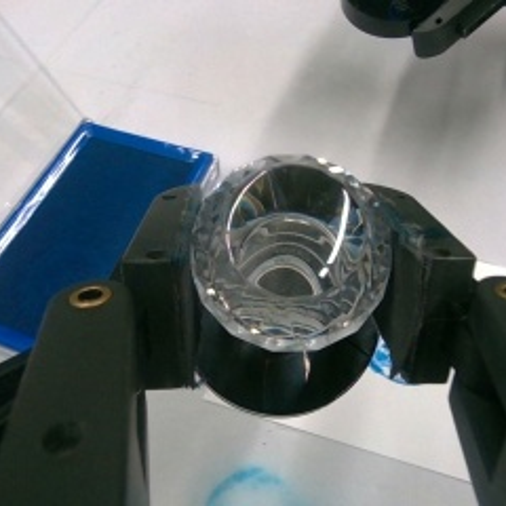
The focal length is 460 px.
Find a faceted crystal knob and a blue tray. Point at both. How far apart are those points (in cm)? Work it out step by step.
Faceted crystal knob: pixel (308, 241), depth ≈ 9.1 cm
Blue tray: pixel (57, 247), depth ≈ 22.6 cm
Gap in the image plane ≈ 10.9 cm
Depth gap = 22.6 - 9.1 = 13.5 cm
Distance = √(gap in the image plane² + depth gap²) = √(10.9² + 13.5²) = 17.4 cm
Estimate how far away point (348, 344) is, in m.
0.104
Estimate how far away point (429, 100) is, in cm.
29.6
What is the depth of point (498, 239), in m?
0.240
